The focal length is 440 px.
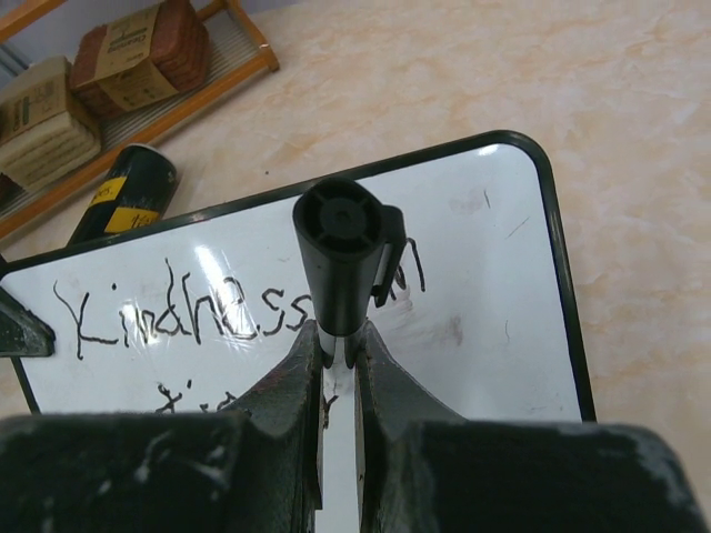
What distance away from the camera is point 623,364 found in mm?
258

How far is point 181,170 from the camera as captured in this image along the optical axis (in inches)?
18.59

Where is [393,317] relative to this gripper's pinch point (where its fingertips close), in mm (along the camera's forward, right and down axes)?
(48, 21, 1)

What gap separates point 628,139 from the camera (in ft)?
1.069

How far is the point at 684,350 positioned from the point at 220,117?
477 millimetres

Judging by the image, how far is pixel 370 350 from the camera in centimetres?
11.8

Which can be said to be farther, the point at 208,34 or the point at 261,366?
the point at 208,34

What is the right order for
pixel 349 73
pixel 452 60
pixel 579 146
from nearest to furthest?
pixel 579 146, pixel 452 60, pixel 349 73

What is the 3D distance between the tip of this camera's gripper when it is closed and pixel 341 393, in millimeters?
70

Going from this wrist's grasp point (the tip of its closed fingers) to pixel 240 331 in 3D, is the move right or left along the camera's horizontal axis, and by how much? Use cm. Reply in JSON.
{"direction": "left", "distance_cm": 5.3}

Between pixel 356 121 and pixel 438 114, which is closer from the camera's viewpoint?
pixel 438 114

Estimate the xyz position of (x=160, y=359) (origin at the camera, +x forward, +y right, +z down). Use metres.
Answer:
(0.227, -0.102, 0.047)

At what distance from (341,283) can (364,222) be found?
0.013 meters

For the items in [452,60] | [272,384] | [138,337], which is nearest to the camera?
[272,384]

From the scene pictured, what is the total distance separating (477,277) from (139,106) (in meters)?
0.487

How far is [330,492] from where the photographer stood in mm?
218

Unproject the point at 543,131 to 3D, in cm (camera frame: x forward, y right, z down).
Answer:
(35.2, 15.3, -11.3)

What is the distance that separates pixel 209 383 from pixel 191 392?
1.2 centimetres

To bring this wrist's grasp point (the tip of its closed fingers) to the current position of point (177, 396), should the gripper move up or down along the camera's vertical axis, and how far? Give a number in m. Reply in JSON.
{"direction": "down", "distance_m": 0.047}

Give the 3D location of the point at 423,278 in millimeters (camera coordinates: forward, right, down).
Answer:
(191, 30, 4)

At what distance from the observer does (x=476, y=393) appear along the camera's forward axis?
0.638 feet

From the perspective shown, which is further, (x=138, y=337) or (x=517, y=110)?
(x=517, y=110)

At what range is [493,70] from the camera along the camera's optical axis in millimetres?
400

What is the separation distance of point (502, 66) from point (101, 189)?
0.390 meters

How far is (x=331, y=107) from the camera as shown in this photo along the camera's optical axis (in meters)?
0.444

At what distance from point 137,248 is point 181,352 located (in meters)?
0.058

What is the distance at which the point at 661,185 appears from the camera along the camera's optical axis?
0.301 m
